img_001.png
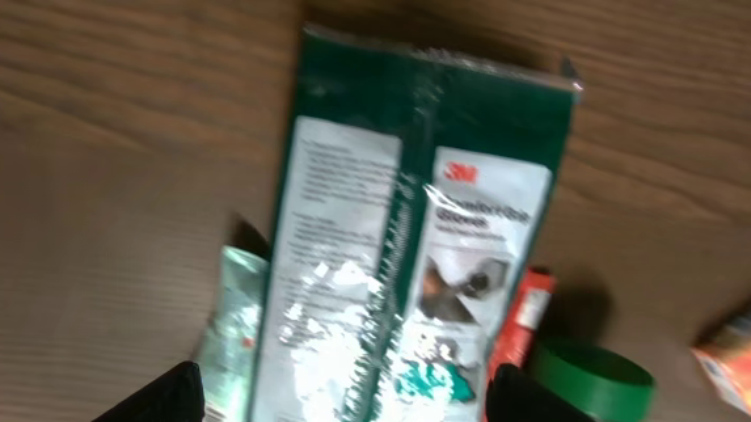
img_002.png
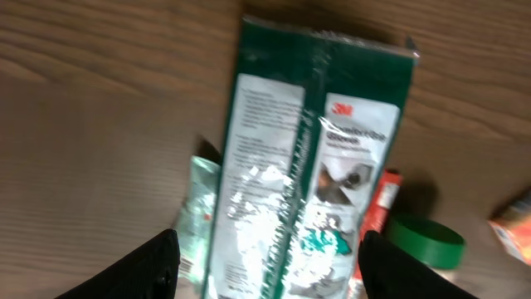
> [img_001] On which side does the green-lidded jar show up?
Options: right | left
right
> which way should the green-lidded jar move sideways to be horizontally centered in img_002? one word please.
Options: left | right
left
